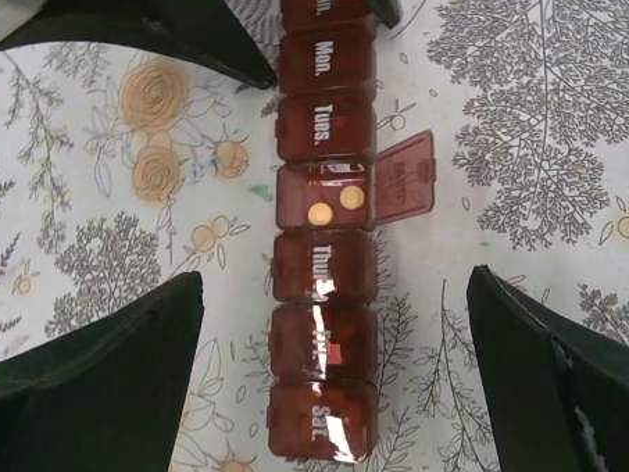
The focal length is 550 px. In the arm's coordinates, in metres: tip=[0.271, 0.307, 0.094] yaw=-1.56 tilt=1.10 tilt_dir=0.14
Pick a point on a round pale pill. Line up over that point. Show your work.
Round pale pill: at (350, 195)
Where the gripper would land: (381, 299)
Offset right in the picture ≈ -0.011 m
Offset up in the picture ≈ 0.040 m
Picture right, in the arm's axes = (cos(yaw), sin(yaw)) = (cos(-1.56), sin(-1.56)) = (0.011, -1.000)
Picture up, in the arm's axes = (-sin(yaw), cos(yaw)) = (1.000, 0.011)
Move = offset right × picture right + offset up × picture up = -0.011 × (0.011, -1.000) + 0.040 × (1.000, 0.011) = (0.040, 0.011) m
Goal = tip + move = (0.271, 0.307) + (0.040, 0.011) = (0.311, 0.318) m
Distance to move = √(0.040² + 0.011²) = 0.041 m
Lined up before moving (within 0.02 m)? 0.041 ≥ 0.02, so no
